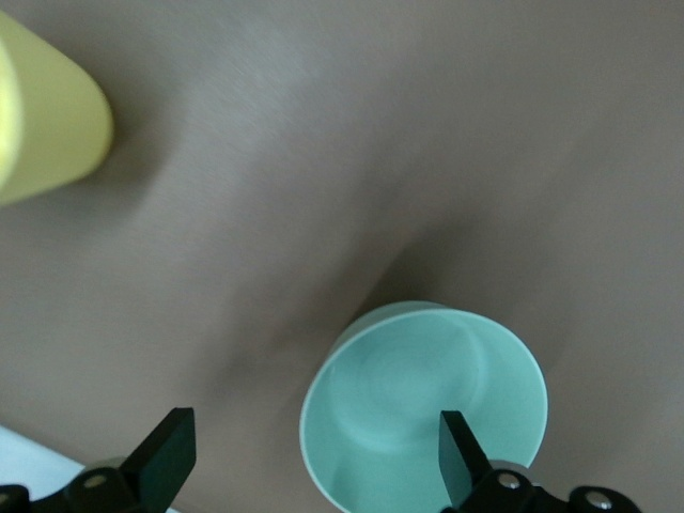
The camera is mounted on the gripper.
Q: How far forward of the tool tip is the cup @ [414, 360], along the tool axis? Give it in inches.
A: Still 2.8in.
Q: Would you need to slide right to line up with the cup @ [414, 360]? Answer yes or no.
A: yes
